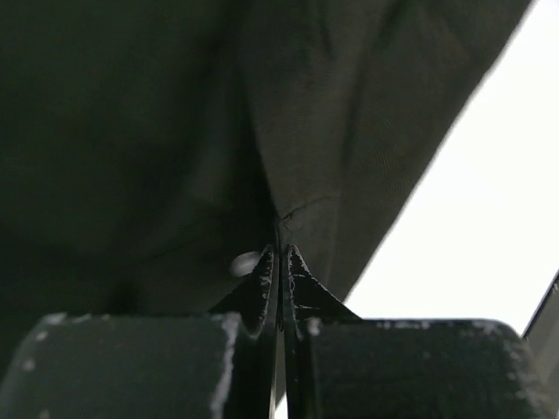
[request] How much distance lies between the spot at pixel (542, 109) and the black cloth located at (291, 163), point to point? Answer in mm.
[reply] roughly 227 mm
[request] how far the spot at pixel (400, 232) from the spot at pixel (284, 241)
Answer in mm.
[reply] Best guess: 94 mm.
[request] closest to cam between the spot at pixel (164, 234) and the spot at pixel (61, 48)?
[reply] The spot at pixel (61, 48) is closer to the camera.
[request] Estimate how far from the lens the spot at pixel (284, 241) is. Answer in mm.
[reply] Somewhere near 190 mm.
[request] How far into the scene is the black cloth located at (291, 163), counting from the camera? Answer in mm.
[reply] 184 mm, roughly.
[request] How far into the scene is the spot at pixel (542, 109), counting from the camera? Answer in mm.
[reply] The spot at pixel (542, 109) sits about 273 mm away.
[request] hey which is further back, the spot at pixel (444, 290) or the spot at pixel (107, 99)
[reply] The farther one is the spot at pixel (444, 290).
